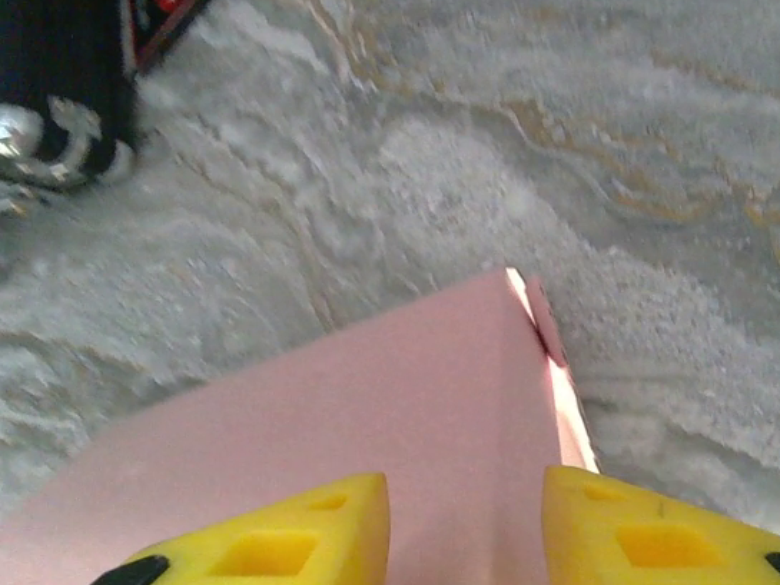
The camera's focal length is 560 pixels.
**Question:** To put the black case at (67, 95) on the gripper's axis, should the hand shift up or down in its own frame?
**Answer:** up

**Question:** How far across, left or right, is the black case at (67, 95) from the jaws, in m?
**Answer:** 0.172m to the left

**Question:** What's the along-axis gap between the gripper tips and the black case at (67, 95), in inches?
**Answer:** 7.3in

